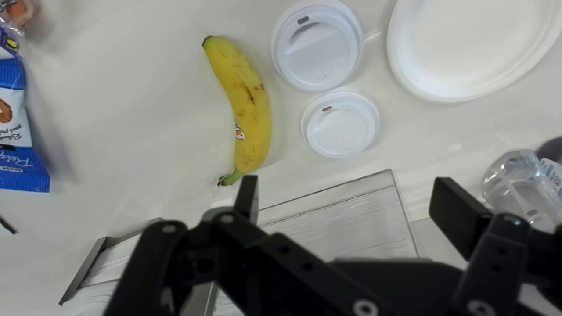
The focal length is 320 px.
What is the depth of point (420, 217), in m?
0.452
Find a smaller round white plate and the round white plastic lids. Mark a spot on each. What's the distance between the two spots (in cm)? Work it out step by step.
Smaller round white plate: at (472, 43), depth ≈ 30.5 cm
Round white plastic lids: at (317, 50), depth ≈ 30.6 cm
Gap in the image plane ≈ 14.6 cm
Depth gap = 30.6 - 30.5 = 0.1 cm
Distance = sqrt(gap in the image plane^2 + depth gap^2) = sqrt(14.6^2 + 0.1^2) = 14.6 cm
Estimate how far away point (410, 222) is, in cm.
46.1
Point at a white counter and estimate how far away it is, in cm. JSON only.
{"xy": [149, 96], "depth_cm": 35.9}
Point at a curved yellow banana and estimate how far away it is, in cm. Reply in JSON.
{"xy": [250, 105], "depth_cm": 33.0}
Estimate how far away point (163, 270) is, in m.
0.088
